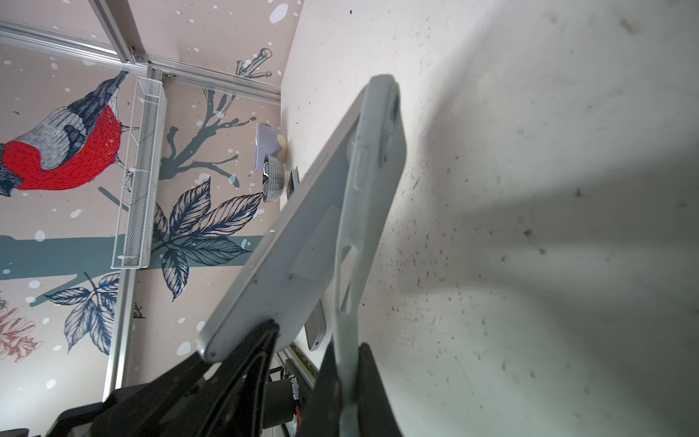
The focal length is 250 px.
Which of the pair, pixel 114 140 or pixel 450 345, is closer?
pixel 450 345

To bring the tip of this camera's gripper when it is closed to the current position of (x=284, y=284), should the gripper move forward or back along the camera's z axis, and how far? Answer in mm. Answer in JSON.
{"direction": "forward", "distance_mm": 28}

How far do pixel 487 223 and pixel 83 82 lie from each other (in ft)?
3.270

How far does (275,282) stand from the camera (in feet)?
0.384

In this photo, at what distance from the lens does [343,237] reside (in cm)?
9.1

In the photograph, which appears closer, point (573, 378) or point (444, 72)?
point (573, 378)

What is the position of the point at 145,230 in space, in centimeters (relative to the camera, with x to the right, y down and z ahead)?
(-49.7, 3.7, 60.0)

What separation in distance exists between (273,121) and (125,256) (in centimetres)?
55.2

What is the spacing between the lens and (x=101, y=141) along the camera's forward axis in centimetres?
65.1

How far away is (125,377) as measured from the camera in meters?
0.585

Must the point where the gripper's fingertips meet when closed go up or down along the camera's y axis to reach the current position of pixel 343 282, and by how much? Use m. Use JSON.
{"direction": "up", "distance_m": 0.028}

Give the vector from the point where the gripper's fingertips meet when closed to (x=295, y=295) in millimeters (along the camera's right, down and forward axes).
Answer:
(-27, -10, 37)

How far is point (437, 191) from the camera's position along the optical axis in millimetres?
169

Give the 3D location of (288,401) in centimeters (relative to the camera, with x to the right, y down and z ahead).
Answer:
(-10.5, 30.5, 42.8)

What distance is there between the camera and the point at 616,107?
0.298ft

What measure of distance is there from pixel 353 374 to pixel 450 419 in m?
0.126

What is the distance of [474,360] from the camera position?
14.1cm

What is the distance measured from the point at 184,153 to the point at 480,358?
0.851 m

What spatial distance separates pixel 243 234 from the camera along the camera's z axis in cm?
75.8

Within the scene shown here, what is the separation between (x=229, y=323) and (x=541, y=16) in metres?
0.193

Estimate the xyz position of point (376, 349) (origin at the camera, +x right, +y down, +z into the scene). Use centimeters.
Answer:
(2.7, 12.0, 23.3)

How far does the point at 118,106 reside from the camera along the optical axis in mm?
678

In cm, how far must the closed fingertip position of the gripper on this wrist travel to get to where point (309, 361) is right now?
40.0

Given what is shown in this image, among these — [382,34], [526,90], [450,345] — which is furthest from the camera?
[382,34]

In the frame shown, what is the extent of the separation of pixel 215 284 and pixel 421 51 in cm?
74.5

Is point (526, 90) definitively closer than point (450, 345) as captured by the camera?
Yes

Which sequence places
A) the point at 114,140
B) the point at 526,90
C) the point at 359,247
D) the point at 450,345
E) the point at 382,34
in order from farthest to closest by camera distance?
the point at 114,140
the point at 382,34
the point at 450,345
the point at 526,90
the point at 359,247
